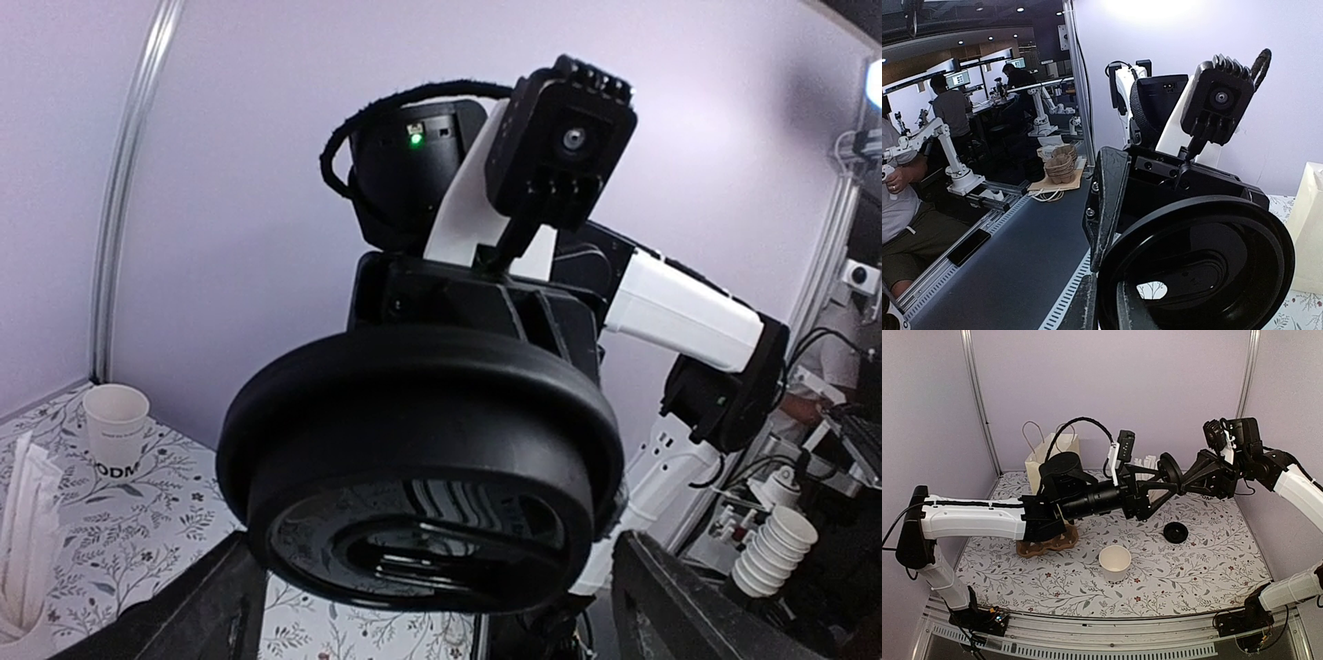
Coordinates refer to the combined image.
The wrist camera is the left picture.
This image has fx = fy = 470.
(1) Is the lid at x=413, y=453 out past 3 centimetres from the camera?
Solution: Yes
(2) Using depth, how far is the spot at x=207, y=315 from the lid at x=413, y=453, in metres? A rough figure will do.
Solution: 0.68 metres
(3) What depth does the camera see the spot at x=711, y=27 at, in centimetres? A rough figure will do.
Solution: 47 centimetres
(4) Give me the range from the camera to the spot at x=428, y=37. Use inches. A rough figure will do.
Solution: 21 inches
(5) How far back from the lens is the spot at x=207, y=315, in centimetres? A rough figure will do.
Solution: 65 centimetres
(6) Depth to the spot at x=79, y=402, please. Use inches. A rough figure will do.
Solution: 23 inches
